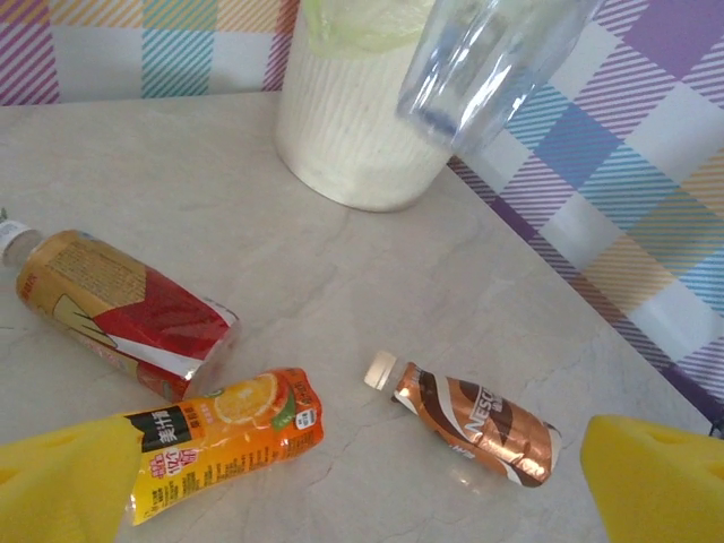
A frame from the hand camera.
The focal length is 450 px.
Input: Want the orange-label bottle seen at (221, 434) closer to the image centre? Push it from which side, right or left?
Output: left
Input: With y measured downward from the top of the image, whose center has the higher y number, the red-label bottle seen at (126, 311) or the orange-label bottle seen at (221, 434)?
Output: the orange-label bottle
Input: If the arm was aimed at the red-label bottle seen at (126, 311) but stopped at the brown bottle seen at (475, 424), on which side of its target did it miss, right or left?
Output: right
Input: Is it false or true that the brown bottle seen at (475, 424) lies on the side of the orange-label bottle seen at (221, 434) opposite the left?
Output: true
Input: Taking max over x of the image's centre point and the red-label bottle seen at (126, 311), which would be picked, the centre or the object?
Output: the centre
